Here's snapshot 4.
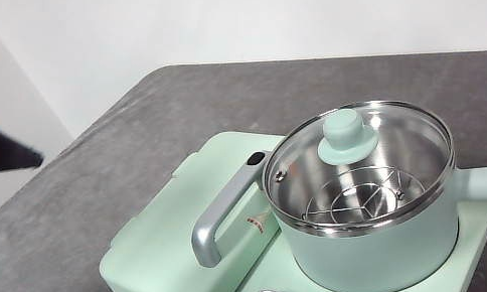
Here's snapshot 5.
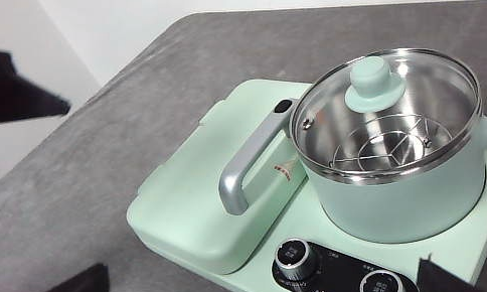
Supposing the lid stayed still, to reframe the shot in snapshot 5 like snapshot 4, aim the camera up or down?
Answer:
up
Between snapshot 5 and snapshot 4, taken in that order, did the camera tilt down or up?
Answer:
up
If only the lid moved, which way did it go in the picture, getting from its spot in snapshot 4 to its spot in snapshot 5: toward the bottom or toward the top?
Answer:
toward the top
